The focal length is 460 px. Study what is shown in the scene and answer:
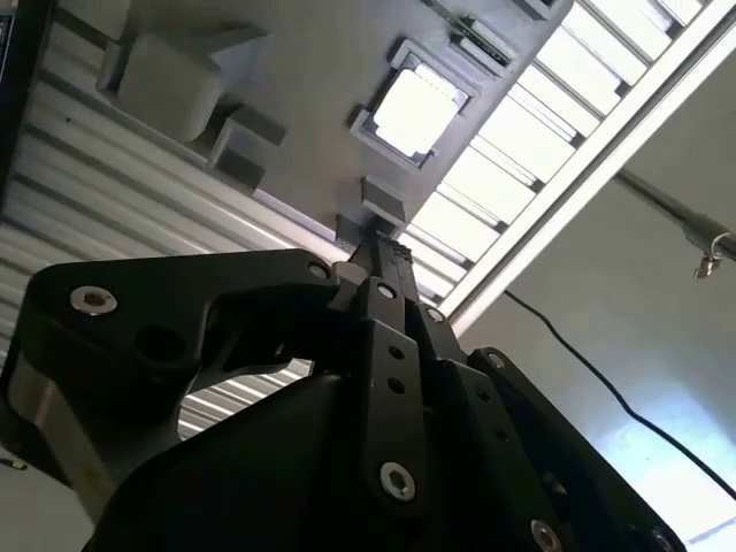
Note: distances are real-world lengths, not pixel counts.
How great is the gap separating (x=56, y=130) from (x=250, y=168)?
13.4 cm

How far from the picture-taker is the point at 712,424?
1758 millimetres

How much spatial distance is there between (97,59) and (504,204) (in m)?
0.29

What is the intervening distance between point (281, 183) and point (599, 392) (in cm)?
172.4

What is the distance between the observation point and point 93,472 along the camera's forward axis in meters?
0.06

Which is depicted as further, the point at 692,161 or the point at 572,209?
the point at 692,161

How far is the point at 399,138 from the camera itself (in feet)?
0.95

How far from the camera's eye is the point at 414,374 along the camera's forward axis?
0.09 metres

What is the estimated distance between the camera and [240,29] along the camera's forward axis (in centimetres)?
27.0

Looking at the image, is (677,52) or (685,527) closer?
(677,52)

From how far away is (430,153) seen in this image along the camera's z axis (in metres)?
0.30

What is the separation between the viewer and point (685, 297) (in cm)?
142.4

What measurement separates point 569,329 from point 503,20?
54.94 inches

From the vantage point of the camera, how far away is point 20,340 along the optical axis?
70mm

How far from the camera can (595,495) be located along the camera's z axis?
0.08 metres

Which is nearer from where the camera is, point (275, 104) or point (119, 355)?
point (119, 355)

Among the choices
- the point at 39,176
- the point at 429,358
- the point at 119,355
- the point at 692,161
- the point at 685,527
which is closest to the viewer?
the point at 119,355

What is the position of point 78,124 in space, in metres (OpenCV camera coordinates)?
(-0.194, -0.101, 0.303)

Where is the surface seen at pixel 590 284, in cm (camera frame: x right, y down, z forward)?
(68.9, 2.9, 139.7)

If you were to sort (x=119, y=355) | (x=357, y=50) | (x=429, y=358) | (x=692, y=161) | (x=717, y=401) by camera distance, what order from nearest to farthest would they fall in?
(x=119, y=355)
(x=429, y=358)
(x=357, y=50)
(x=692, y=161)
(x=717, y=401)

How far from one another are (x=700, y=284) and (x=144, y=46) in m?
1.68

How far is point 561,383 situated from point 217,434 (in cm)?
178.5

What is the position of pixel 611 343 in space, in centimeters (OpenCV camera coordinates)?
(82.3, 23.0, 152.4)
